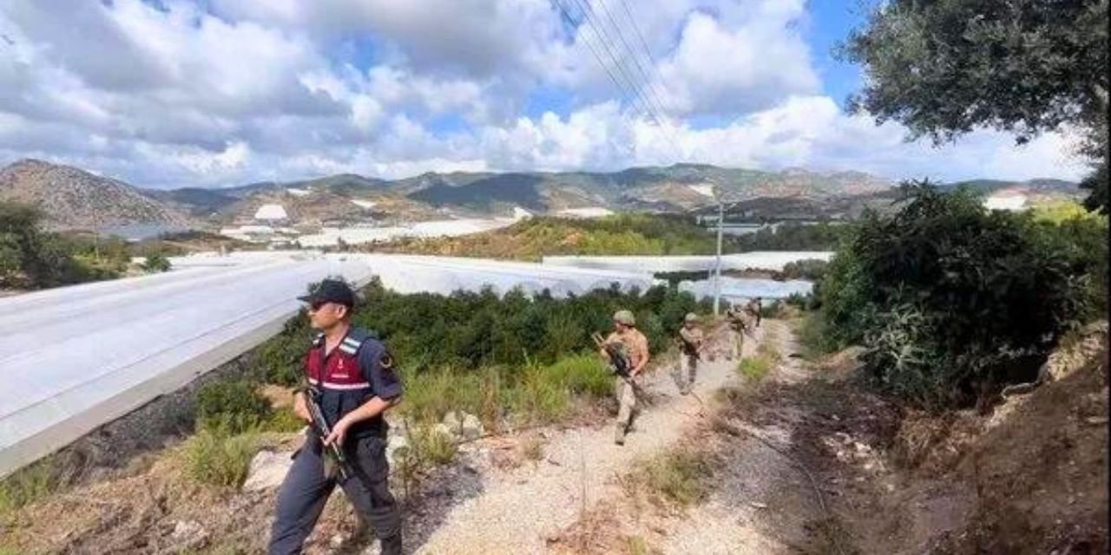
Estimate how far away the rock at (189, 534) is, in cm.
587.5
